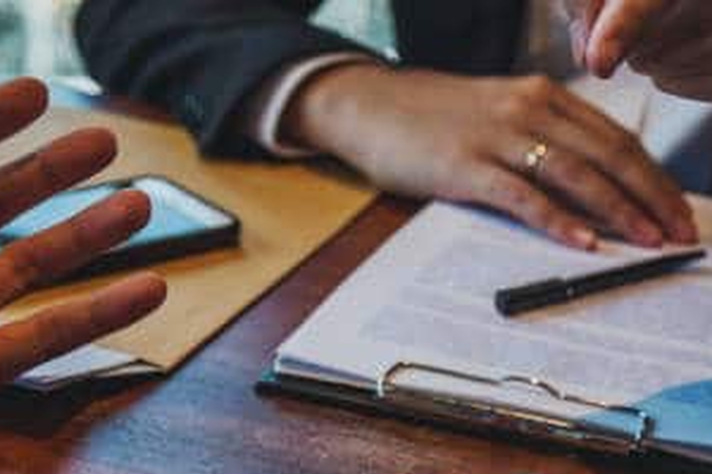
**how far away is the clipboard from the camera in this shot
No need to be exact.**
108 cm

**How far does the surface at (498, 208) lie from the point of view of this shot? No need to be exact.**
131 cm

**Straight-line distance, the clipboard at (584, 434) to the tan folder at (217, 275)? No need to be exact.**
23 cm

**So how far away from us is the tan folder in this picture? No need to be exact.**
123 cm

**How far into the scene is the smartphone, counting from the camera? No need to be exact.**
122 cm

**How far does the white paper document at (598, 341) lie from the point of view of this shot? No need to be exact.**
116 cm

**What distance separates the smartphone at (141, 248) from the white paper document at (598, 341)? No need to be exact.**
23 cm

**Give me the direct distance from the surface at (160, 353) to the metal clipboard clip at (513, 410). No need to be exact.**
17 cm

